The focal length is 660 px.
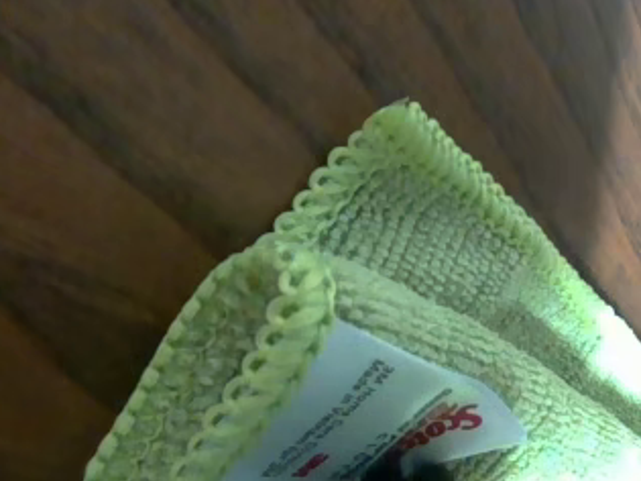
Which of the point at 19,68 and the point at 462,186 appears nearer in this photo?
the point at 19,68

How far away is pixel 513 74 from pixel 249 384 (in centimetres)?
5.4

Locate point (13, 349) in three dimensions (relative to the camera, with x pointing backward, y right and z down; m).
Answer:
(-0.062, -0.027, 0.010)

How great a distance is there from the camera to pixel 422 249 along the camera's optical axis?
8.2cm

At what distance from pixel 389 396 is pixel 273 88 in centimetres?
3.5

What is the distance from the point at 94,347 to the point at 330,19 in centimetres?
4.0

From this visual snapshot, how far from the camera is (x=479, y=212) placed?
3.36 inches

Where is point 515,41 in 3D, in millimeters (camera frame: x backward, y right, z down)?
(-85, 26, -26)

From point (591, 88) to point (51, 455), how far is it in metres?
0.086

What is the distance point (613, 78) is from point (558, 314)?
0.038 meters

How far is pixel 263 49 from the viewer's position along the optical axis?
6.6 centimetres

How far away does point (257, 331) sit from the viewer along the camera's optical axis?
2.59 inches

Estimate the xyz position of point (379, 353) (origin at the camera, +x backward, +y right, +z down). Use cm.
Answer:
(-6.7, 0.6, 1.2)

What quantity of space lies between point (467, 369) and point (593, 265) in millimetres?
49

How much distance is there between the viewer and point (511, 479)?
98 millimetres

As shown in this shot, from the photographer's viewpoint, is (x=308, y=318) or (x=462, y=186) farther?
(x=462, y=186)

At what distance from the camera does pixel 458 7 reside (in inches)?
3.07

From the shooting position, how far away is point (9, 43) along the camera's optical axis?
54 millimetres

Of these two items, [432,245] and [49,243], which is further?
[432,245]

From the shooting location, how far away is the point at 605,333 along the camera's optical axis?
0.115m

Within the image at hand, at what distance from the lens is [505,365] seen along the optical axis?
8.5 cm
